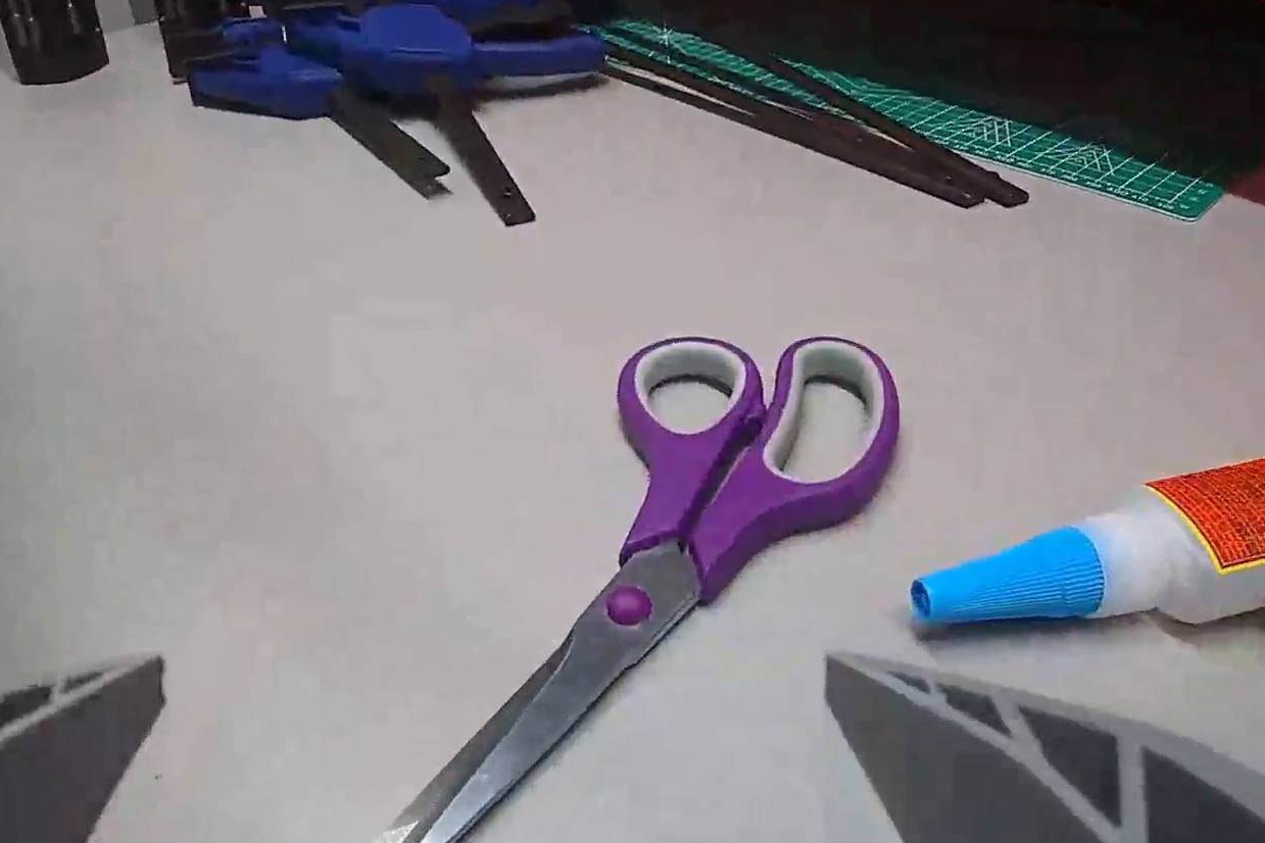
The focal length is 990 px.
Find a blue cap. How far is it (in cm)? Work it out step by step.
Location: (1051, 574)
Edge pixels: (915, 581), (1103, 570)
Size in the image = sqrt((1103 - 915)^2 + (581 - 570)^2) = 188 px
Actual size ≈ 3.9 cm
Depth = focal length * actual size / size in the image = 990 * 3.9 / 188 = 20.5 cm
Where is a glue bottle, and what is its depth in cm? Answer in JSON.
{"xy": [1206, 546], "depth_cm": 19.1}
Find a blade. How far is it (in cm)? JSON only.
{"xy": [597, 651], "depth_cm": 20.8}
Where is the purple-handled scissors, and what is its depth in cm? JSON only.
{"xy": [724, 497], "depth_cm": 23.4}
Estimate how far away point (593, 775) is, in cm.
18.9
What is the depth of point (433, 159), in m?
0.432
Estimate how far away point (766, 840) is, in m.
0.174
